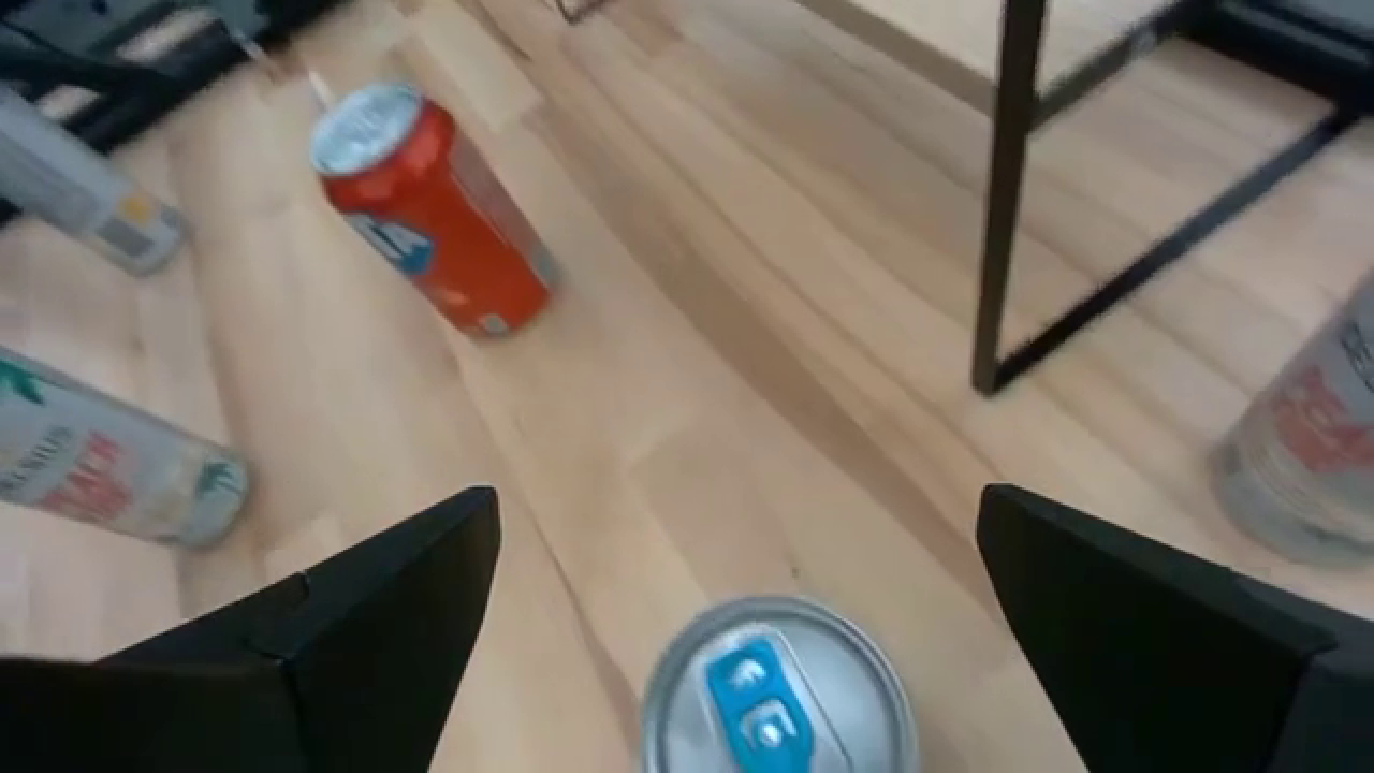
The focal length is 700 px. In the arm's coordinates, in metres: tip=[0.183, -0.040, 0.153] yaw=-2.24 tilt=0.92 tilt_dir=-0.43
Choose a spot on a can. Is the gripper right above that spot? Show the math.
Can: at (776, 696)
Spot straight below the gripper: (854, 669)
Error right in the image ≈ -0.003 m
Error up in the image ≈ -0.023 m
Image right, in the arm's axes = (cos(yaw), sin(yaw)) = (cos(-2.24), sin(-2.24)) = (-0.620, -0.784)
Image up, in the arm's axes = (-sin(yaw), cos(yaw)) = (0.784, -0.620)
Move = error right × image right + error up × image up = -0.003 × (-0.620, -0.784) + (-0.023) × (0.784, -0.620) = (-0.016, 0.017) m
New position = tip + move = (0.183, -0.040) + (-0.016, 0.017) = (0.167, -0.023) m
Distance to move = √((-0.016)² + 0.017²) = 0.023 m
Lined up (within 0.02 m)? 0.023 ≥ 0.02, so no
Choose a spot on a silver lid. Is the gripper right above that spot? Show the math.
Silver lid: at (359, 132)
Spot straight below the gripper: (854, 669)
Error right in the image ≈ -0.162 m
Error up in the image ≈ 0.195 m
Image right, in the arm's axes = (cos(yaw), sin(yaw)) = (cos(-2.24), sin(-2.24)) = (-0.620, -0.784)
Image up, in the arm's axes = (-sin(yaw), cos(yaw)) = (0.784, -0.620)
Move = error right × image right + error up × image up = -0.162 × (-0.620, -0.784) + 0.195 × (0.784, -0.620) = (0.253, 0.006) m
New position = tip + move = (0.183, -0.040) + (0.253, 0.006) = (0.436, -0.034) m
Distance to move = √(0.253² + 0.006²) = 0.253 m
Lined up (within 0.02 m)? 0.253 ≥ 0.02, so no
